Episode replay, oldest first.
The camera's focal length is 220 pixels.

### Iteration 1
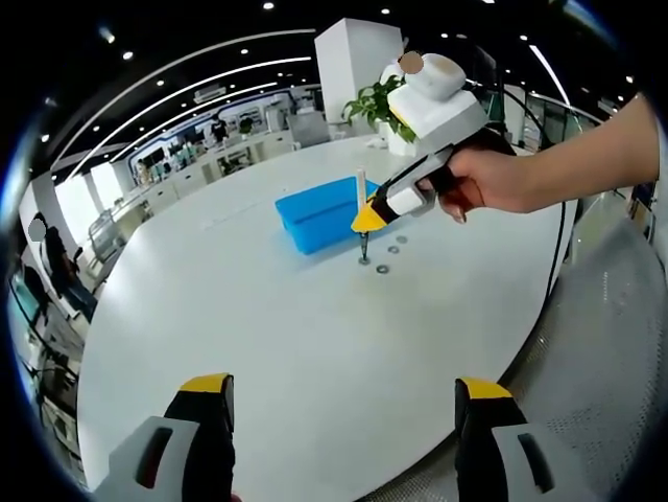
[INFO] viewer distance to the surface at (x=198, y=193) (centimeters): 77.4
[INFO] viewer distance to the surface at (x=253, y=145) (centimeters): 222.8
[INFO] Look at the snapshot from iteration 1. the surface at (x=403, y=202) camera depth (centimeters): 18.8

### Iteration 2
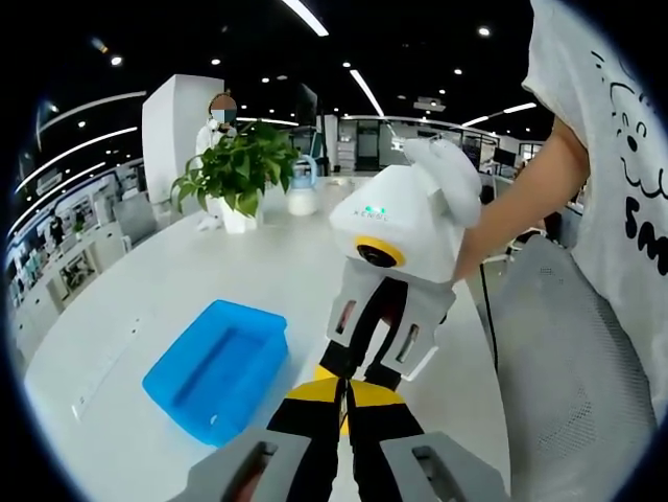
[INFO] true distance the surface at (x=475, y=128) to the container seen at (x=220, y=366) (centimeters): 669.7
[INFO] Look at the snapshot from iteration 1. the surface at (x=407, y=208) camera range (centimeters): 19.2
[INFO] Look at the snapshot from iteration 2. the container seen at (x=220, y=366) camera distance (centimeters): 23.4
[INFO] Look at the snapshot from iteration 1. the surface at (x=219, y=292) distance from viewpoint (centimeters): 29.1
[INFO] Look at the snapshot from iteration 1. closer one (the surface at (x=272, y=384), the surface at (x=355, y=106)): surface at (x=272, y=384)
